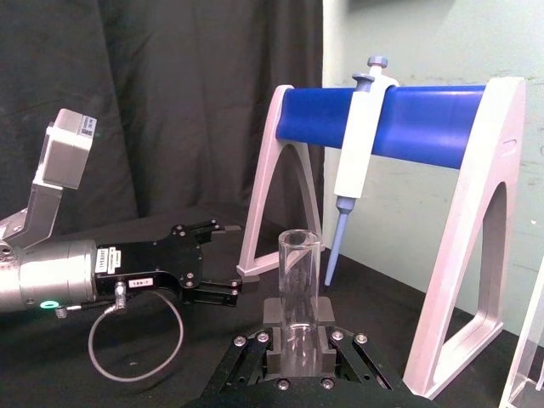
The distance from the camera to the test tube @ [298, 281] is 5.5 in.
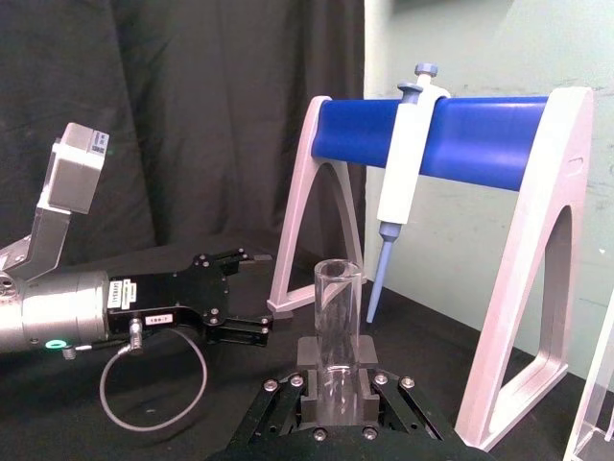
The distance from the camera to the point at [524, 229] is 10.2 in.
